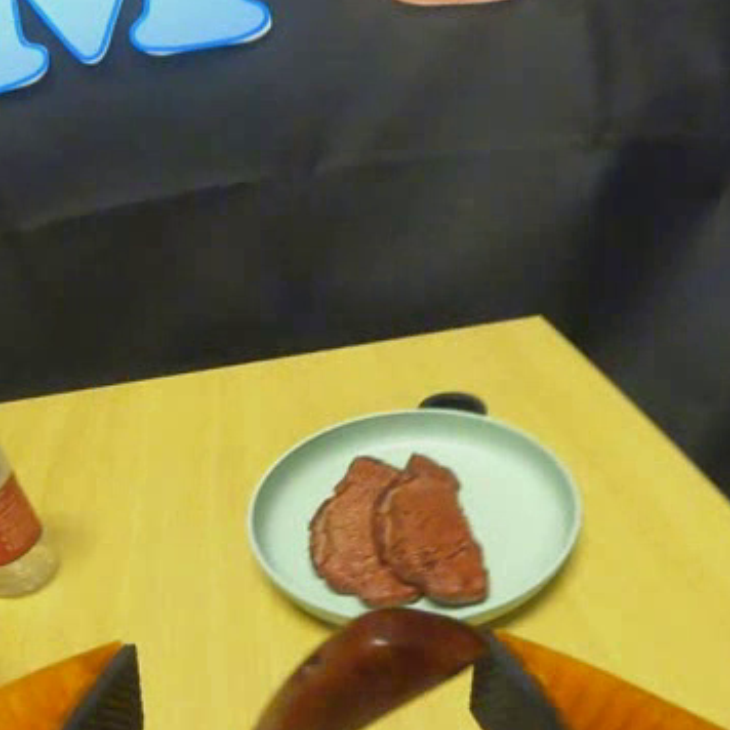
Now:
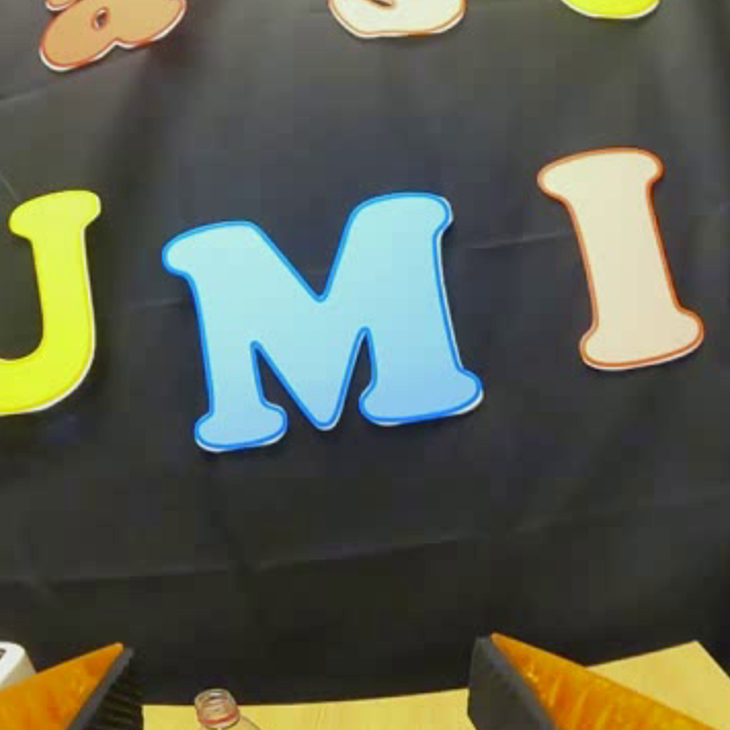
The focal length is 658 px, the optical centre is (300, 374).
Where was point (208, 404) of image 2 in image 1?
out of view
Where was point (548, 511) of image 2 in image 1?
[349, 156]
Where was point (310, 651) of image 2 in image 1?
[87, 335]
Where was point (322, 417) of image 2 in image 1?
[88, 50]
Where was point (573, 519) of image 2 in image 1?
[379, 167]
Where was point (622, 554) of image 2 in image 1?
[442, 212]
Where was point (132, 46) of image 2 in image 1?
out of view
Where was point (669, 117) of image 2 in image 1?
out of view
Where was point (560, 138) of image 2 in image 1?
out of view
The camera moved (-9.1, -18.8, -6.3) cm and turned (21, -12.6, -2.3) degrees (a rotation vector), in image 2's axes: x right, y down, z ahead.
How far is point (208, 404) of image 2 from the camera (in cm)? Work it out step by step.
Match in image 1: out of view, so can't triangulate
Depth by eye ≈ 76.0 cm
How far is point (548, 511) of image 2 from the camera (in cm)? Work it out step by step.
Match in image 1: (349, 156)
Lens distortion: too large to triangulate
Depth by eye ≈ 71.2 cm
